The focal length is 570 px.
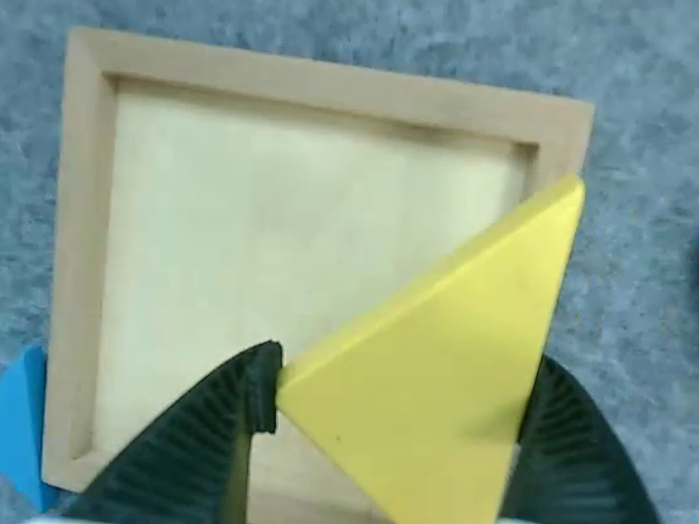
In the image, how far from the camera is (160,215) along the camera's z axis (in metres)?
0.141

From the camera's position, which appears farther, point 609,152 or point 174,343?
point 174,343

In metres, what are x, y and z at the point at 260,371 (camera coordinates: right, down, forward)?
(-0.017, 0.020, 0.107)

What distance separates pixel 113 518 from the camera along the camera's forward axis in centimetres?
7.7

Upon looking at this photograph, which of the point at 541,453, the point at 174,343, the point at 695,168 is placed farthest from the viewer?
the point at 174,343

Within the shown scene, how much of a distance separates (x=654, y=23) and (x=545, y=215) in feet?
0.198

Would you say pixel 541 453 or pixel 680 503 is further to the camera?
pixel 680 503

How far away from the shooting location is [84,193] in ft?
0.453

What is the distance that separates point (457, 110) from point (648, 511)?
80 millimetres

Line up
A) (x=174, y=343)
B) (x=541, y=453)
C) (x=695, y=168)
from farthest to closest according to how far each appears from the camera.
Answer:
(x=174, y=343) → (x=695, y=168) → (x=541, y=453)

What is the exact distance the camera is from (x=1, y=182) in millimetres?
149

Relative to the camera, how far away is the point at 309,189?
13.3 cm

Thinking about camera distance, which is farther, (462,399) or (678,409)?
(678,409)

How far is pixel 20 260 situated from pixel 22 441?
0.048 meters

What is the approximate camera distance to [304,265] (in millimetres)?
138

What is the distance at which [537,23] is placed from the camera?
123 millimetres

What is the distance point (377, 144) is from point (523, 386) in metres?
0.060

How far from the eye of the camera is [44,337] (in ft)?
0.509

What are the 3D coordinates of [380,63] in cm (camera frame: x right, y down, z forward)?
(0.7, -4.5, 13.0)

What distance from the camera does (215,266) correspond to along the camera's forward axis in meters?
0.142

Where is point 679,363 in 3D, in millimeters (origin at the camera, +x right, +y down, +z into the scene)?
(75, 23, 131)

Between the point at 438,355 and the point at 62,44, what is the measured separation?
118 millimetres

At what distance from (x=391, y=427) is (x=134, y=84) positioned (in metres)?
0.098
